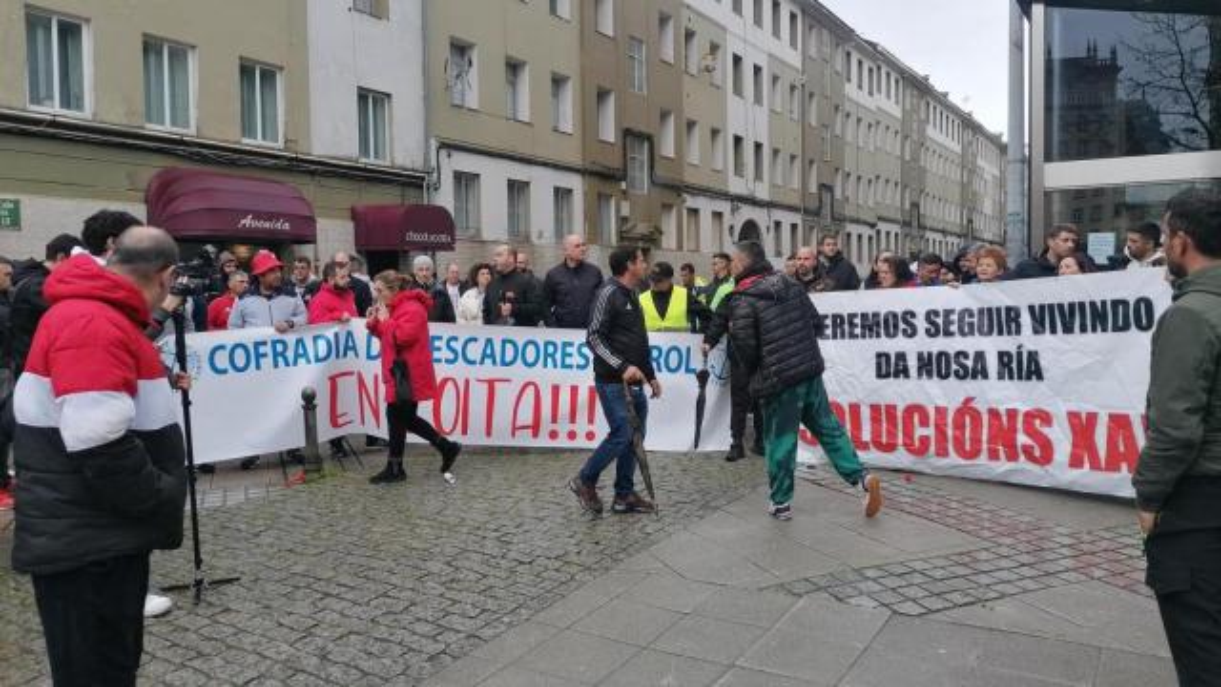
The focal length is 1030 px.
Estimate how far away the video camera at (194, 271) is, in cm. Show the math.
Opposite edges: (201, 246), (200, 296)
Actual size ≈ 26.7 cm
Size in pixels = √((201 − 200)² + (296 − 246)²) = 50 px
Distance from the camera = focal length × actual size / size in pixels = 1030 × 26.7 / 50 = 550.0 cm
